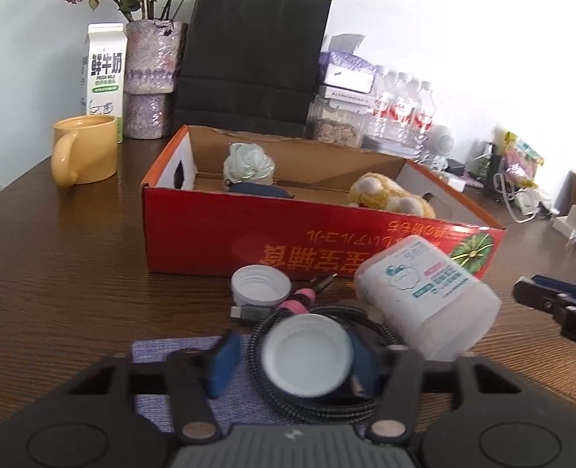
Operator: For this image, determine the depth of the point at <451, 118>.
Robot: 74.5 centimetres.
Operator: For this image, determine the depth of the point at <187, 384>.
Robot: 7.6 centimetres.
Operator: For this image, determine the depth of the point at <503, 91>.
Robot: 71.1 centimetres.
